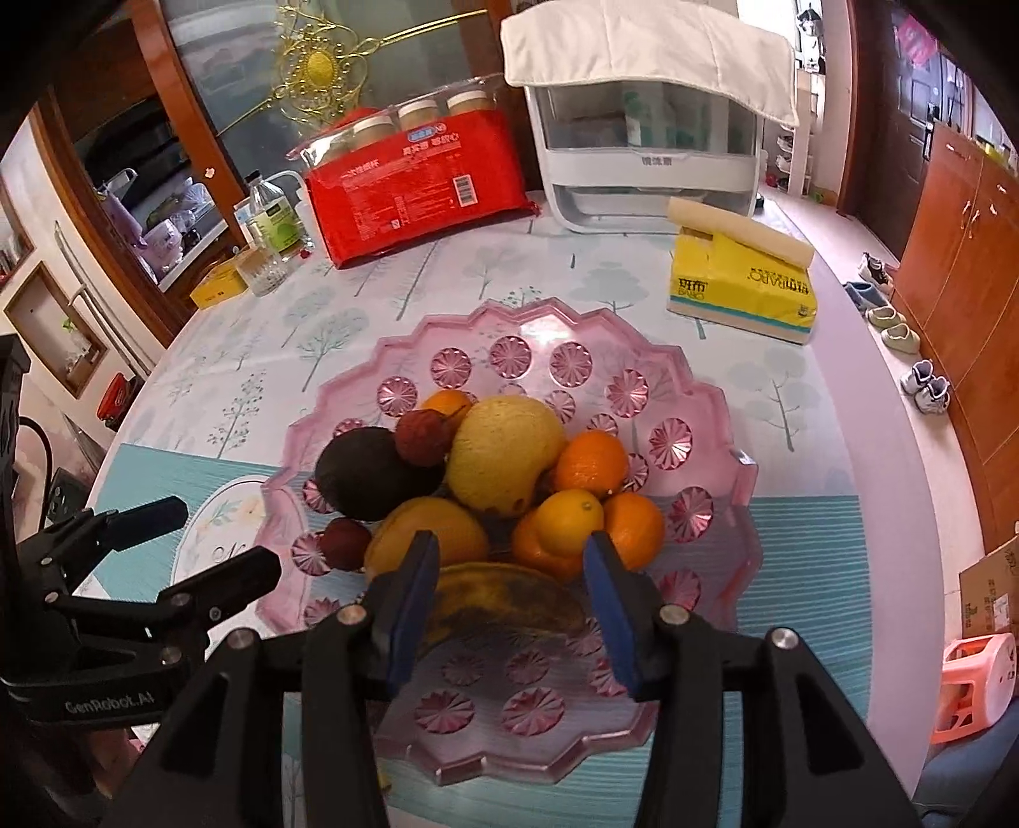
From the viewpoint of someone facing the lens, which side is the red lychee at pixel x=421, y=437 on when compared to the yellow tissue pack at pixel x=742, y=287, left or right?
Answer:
right
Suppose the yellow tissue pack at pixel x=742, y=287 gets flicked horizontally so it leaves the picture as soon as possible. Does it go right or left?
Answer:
right
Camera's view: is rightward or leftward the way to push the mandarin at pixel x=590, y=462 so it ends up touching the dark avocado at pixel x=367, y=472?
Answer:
leftward
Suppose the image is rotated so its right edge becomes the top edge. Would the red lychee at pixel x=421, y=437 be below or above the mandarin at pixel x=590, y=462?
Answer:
below
